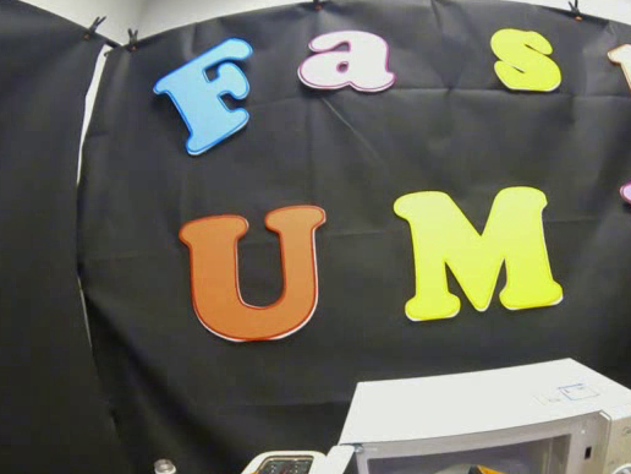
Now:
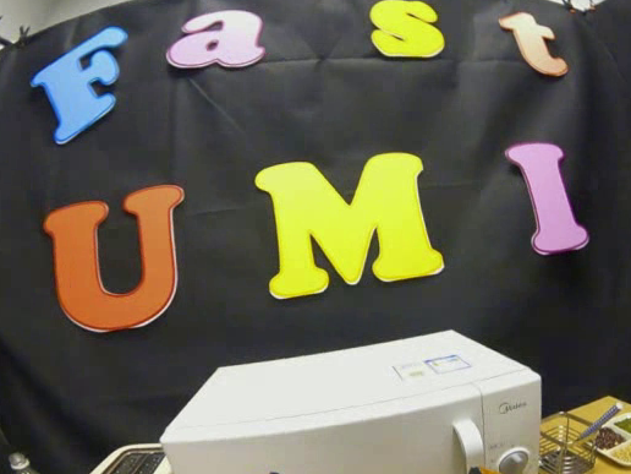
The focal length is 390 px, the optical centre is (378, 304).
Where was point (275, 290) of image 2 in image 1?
[410, 313]
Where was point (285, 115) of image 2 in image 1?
[419, 144]
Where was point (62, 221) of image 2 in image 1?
[200, 232]
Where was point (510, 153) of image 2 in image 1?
[624, 191]
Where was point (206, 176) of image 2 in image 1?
[345, 199]
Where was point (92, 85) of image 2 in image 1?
[222, 97]
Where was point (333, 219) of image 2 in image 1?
[465, 249]
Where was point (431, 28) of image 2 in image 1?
[547, 61]
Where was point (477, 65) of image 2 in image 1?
[591, 100]
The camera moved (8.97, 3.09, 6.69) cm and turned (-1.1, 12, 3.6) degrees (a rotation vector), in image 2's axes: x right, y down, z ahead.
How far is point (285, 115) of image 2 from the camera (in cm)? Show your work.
In image 1: (419, 144)
Lens distortion: too large to triangulate
Depth ≈ 65.7 cm
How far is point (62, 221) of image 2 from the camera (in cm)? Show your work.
In image 1: (200, 232)
Lens distortion: too large to triangulate
Depth ≈ 54.4 cm
